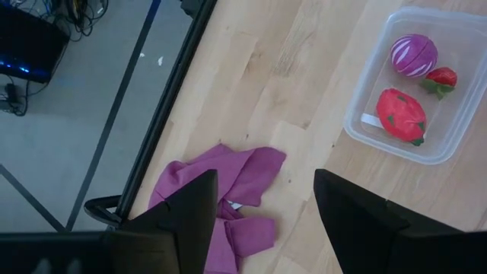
1. What's the z-distance of the green leaf @ (439, 88) from the camera?
A. 4 centimeters
B. 15 centimeters
C. 30 centimeters
D. 7 centimeters
C
2. up or down in the cam view to aim at the green leaf @ (439, 88)
A. down
B. up
B
3. Which way is the green leaf @ (439, 88) from the fingertips, left or right, and how far?
A. 23 centimeters to the left
B. 23 centimeters to the right
B
